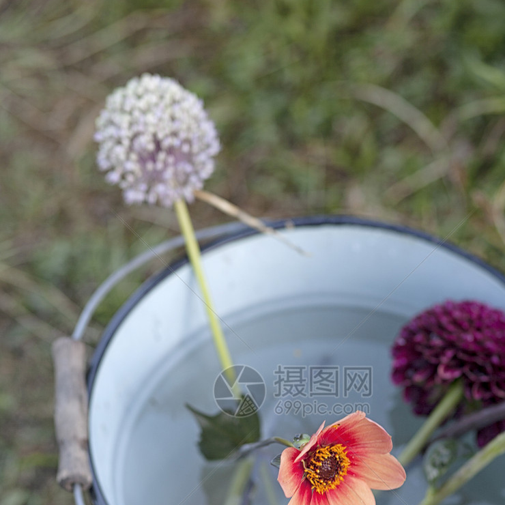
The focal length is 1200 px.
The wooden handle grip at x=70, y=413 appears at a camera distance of 0.693 metres.
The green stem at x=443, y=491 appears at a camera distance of 0.691 metres.
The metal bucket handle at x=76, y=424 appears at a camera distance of 0.688 metres.
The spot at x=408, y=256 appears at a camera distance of 0.772 metres.
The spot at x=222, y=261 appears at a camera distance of 0.776 metres.
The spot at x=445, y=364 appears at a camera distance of 0.705 metres.
